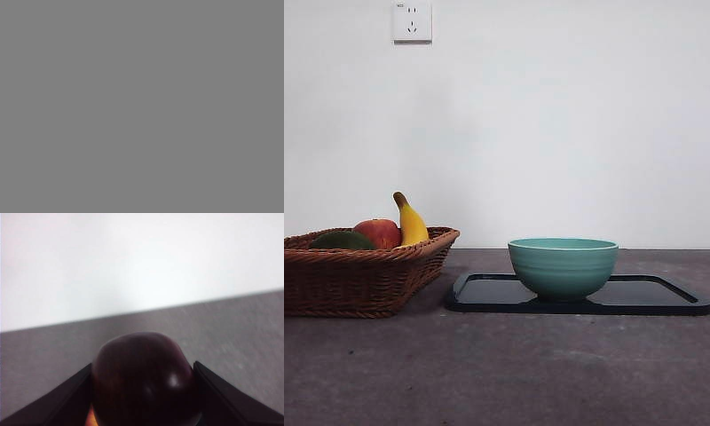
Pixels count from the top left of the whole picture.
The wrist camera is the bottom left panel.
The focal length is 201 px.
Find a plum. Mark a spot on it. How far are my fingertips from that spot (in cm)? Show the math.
Where the fingertips would meet: pixel (146, 368), depth: about 12.3 cm
Plum: pixel (144, 379), depth: about 8.7 cm
Forward = object depth - fingertip depth = 8.7 - 12.3 = -3.6 cm
Right of the fingertips: about -0.1 cm
Down from the fingertips: about -0.4 cm
Total distance = sqrt(forward^2 + right^2 + down^2) = sqrt((-3.6)^2 + (-0.1)^2 + (-0.4)^2) = 3.6 cm
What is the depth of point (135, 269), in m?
0.590
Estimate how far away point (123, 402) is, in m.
0.085
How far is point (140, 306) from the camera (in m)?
0.724
